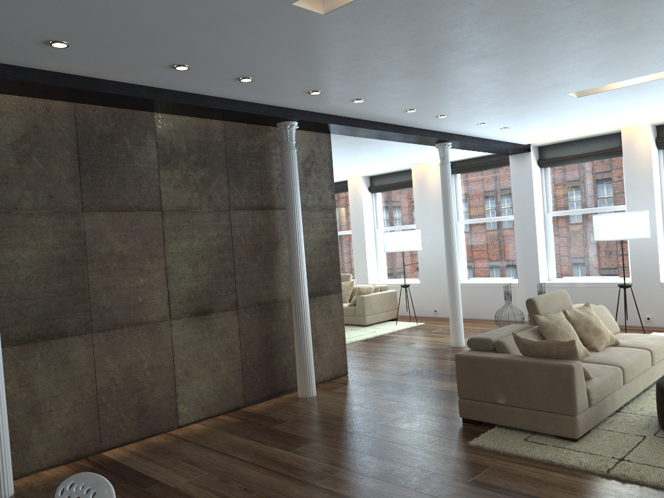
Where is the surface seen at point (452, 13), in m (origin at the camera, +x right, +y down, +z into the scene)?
(0.77, -1.50, 3.66)

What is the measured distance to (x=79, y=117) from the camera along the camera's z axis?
4.76 meters

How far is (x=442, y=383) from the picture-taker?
244 inches

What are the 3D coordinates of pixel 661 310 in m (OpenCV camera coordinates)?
(4.84, 0.91, 8.44)

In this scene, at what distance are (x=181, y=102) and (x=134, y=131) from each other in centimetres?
53

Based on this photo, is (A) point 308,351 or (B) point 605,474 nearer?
(B) point 605,474

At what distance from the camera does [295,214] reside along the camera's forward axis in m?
6.02

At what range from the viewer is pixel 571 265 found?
9.67 m

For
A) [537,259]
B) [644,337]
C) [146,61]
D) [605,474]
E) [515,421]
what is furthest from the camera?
[537,259]

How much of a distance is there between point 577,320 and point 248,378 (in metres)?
3.31

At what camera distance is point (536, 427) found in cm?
437

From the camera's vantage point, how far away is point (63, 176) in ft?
15.2

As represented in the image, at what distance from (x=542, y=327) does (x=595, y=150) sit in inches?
207

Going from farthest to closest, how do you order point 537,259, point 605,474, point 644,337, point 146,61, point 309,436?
1. point 537,259
2. point 644,337
3. point 309,436
4. point 146,61
5. point 605,474

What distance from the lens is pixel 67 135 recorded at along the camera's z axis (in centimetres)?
468

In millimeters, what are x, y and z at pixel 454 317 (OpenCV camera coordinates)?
(1738, 968, 8135)

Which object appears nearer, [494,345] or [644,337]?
[494,345]

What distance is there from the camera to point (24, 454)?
14.3 ft

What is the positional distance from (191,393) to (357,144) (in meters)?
4.43

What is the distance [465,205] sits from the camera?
11.1 m

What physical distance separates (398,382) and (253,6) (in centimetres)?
437

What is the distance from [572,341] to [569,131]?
208 inches

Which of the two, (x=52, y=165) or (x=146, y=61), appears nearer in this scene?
(x=146, y=61)
